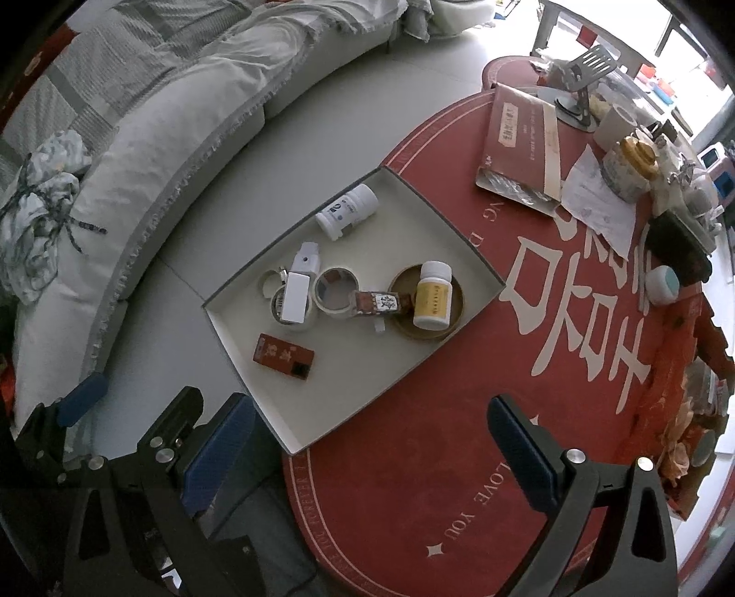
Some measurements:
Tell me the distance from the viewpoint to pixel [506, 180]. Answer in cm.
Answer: approximately 31.0 centimeters
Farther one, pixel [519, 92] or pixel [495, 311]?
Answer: pixel [519, 92]
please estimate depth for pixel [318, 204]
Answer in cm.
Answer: approximately 85.2 centimeters
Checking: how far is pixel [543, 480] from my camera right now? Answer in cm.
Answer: approximately 6.1 centimeters
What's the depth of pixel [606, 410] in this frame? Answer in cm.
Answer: approximately 25.9 centimeters
